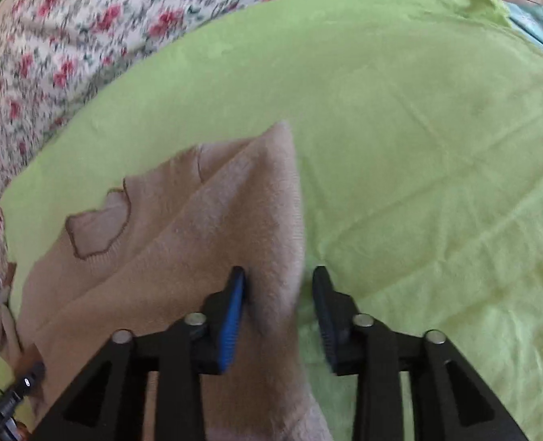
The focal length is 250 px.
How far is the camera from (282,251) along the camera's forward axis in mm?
111

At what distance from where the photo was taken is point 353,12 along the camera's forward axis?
224 mm

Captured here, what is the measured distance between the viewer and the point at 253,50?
24.9 cm

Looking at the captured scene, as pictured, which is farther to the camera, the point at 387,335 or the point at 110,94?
the point at 110,94

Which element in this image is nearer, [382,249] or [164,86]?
[382,249]

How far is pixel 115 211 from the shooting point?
0.756ft

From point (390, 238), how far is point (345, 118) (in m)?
0.095

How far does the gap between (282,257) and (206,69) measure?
0.269 m

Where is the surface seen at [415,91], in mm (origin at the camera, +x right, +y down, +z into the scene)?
(111, -99, 150)

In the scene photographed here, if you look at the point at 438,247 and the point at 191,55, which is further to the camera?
the point at 191,55

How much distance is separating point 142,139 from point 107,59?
0.150m

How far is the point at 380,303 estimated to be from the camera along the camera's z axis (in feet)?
0.336

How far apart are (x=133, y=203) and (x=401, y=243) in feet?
0.738

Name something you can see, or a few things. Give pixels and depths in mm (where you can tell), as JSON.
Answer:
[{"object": "light blue cloth", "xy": [541, 25]}, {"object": "green cloth", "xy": [441, 145], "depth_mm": 123}]

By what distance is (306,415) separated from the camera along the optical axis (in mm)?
78

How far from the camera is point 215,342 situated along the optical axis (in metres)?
0.073

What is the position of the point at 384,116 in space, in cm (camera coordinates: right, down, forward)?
(7.9, -7.2, 15.0)

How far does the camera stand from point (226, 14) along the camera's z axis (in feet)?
0.795
